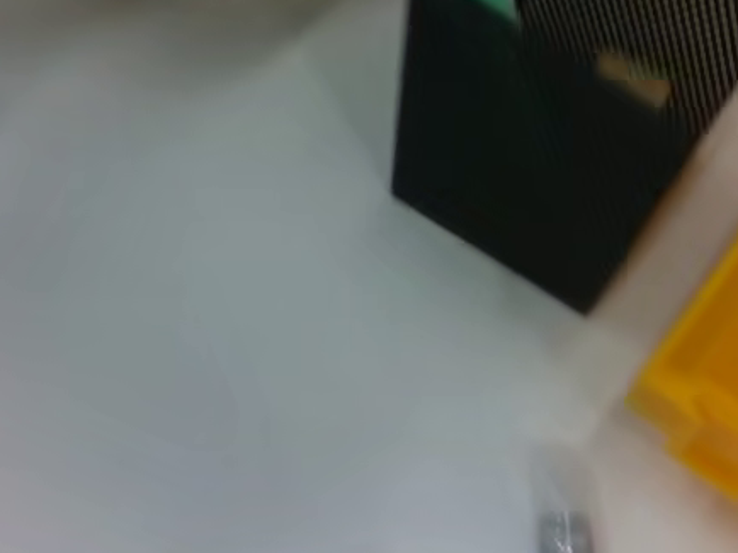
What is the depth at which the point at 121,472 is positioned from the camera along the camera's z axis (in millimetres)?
283

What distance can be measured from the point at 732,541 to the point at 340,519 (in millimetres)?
106

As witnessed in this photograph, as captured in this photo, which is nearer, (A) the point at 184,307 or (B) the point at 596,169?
(B) the point at 596,169

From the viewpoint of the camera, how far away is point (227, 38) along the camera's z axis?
341 mm

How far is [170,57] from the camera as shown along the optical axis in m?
0.338

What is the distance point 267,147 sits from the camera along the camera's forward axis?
0.325m

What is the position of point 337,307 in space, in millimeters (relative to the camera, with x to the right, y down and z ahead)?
(-9, 9, 303)

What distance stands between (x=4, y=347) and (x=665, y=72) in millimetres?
201

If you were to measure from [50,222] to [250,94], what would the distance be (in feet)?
0.241

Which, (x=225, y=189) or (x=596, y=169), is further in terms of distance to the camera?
(x=225, y=189)

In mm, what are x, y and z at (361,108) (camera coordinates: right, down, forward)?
(-2, -54, 332)

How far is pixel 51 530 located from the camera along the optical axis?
0.909 ft

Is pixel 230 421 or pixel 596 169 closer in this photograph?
pixel 596 169

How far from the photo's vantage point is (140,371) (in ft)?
0.967

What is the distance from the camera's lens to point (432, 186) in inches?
11.41

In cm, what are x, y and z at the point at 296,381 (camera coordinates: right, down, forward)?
(-2.0, 3.0, 29.4)

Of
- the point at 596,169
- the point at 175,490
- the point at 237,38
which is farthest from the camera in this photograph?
the point at 237,38

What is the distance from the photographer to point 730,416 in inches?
9.43

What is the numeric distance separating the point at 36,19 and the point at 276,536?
186mm

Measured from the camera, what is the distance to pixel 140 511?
0.279 metres

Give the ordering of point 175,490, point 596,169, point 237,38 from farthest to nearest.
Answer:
1. point 237,38
2. point 175,490
3. point 596,169

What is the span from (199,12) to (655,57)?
0.494ft

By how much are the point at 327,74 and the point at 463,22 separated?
4.79 inches
